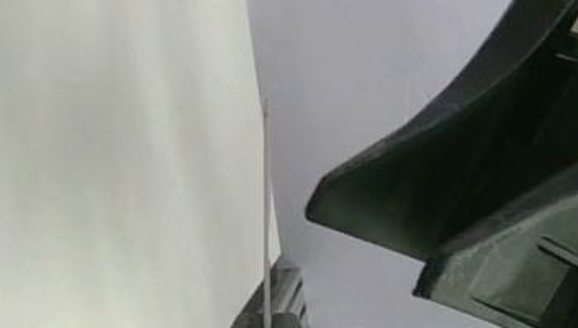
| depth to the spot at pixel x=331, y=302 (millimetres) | 788 |
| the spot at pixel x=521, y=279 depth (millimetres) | 183 |
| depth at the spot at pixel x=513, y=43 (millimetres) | 232 |
